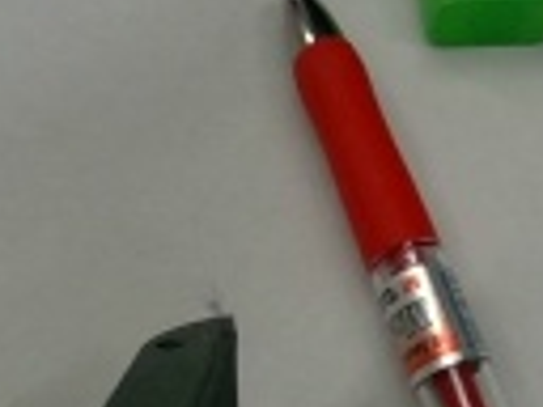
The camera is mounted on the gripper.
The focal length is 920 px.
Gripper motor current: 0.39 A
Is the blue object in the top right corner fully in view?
The object in the top right corner is green, not blue, and it is only partly in view.
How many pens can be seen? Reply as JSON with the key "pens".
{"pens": 1}
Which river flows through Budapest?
The Danube
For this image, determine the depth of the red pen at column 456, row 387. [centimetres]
12.3 cm.
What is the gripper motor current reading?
0.39 A
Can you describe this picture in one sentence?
A pen with a red grip and a clear barrel lies on a pale surface, with part of a green object in the top right corner and a dark gripper finger at the bottom.
